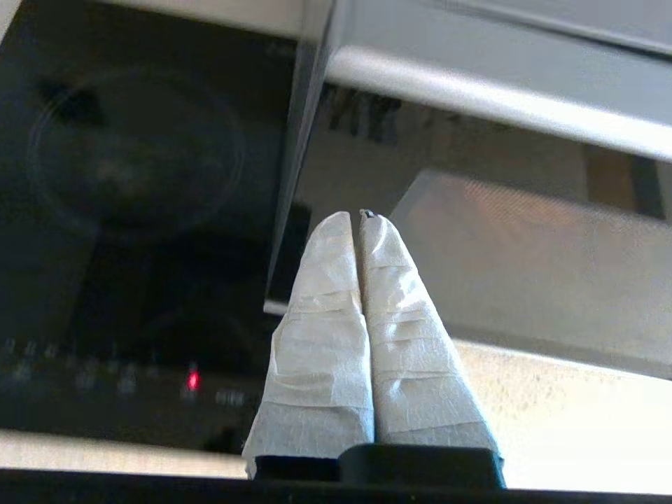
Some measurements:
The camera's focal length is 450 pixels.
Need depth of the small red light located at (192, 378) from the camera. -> I'd say 32.3 cm.
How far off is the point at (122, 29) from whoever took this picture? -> Maybe 42.3 cm.
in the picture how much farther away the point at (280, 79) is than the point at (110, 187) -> Roughly 7.0 cm.
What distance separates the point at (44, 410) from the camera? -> About 29.9 cm from the camera.
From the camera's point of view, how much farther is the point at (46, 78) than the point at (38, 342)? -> 7.9 cm behind.
